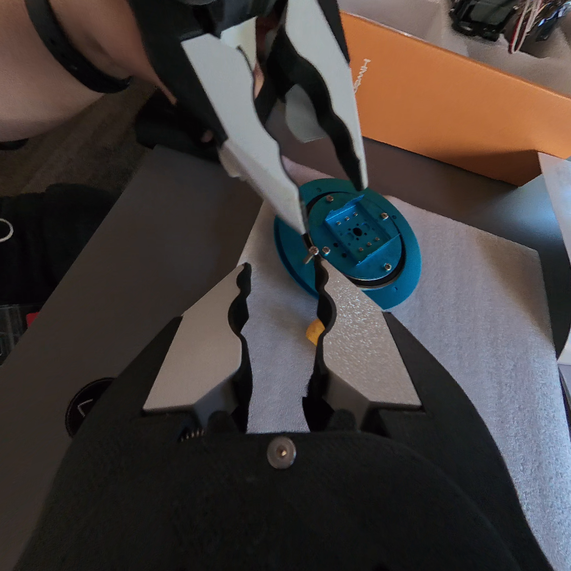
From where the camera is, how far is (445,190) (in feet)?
0.85

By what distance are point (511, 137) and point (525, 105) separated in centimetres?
3.1

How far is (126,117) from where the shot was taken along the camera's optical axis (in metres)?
1.14

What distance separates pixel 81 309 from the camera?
160mm

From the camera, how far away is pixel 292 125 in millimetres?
177

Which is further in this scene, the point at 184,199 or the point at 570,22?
the point at 570,22

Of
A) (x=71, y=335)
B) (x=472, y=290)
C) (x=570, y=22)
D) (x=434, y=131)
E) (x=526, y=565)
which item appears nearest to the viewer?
(x=526, y=565)

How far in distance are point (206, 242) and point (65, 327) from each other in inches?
4.21

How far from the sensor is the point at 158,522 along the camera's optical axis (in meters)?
0.04

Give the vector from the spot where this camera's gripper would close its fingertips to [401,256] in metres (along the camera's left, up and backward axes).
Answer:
(-0.096, 0.011, -0.043)

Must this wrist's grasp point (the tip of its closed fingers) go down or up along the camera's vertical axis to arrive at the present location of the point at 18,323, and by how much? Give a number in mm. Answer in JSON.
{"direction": "down", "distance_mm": 49}

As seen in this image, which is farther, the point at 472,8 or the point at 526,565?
the point at 472,8

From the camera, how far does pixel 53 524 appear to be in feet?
0.14

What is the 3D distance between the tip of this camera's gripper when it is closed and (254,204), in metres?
0.09

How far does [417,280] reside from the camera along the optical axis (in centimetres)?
18.9

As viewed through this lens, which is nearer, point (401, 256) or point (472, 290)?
point (401, 256)

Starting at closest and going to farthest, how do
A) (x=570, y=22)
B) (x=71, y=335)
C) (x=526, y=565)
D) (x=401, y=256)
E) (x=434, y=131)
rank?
(x=526, y=565) < (x=71, y=335) < (x=401, y=256) < (x=434, y=131) < (x=570, y=22)

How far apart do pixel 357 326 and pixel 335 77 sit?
0.14 m

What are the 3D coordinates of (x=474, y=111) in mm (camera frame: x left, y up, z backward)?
(-177, 163, -225)

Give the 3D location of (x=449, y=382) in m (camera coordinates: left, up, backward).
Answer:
(-0.047, -0.028, -0.069)

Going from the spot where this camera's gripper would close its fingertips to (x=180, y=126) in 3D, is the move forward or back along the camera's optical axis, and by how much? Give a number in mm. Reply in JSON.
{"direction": "forward", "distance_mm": 57}

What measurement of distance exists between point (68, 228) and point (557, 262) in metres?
0.55

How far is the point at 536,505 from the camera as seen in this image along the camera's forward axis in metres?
0.16

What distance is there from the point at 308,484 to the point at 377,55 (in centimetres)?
29.0

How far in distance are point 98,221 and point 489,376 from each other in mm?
436

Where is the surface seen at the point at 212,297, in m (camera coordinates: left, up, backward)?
(0.032, -0.005, -0.104)

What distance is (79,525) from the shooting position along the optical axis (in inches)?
1.62
